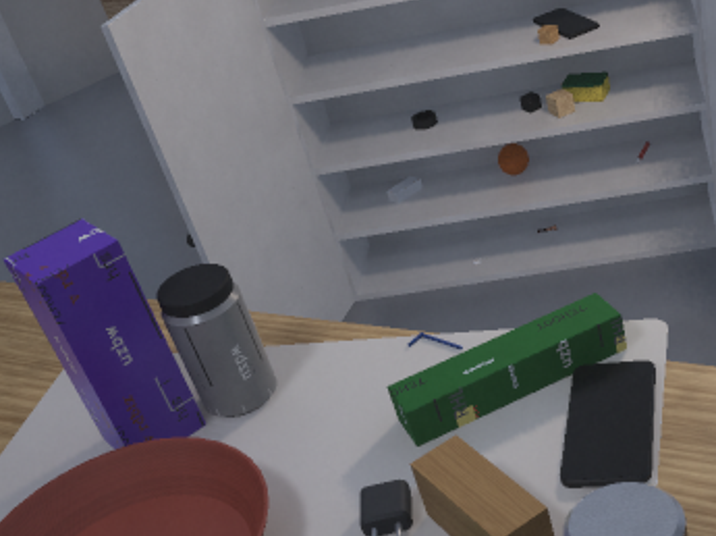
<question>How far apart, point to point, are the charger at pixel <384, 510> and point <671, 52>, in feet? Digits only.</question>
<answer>5.5</answer>
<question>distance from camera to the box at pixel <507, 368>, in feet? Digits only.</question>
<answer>3.0</answer>
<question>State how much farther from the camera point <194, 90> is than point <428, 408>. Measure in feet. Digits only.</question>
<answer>3.5</answer>
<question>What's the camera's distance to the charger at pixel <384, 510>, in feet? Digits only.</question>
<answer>2.7</answer>
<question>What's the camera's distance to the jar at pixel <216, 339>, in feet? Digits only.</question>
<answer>3.2</answer>
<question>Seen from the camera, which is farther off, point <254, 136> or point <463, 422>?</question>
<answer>point <254, 136></answer>
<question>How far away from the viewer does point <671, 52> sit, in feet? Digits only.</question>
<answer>7.4</answer>
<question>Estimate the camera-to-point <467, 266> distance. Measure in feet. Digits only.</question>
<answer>8.0</answer>
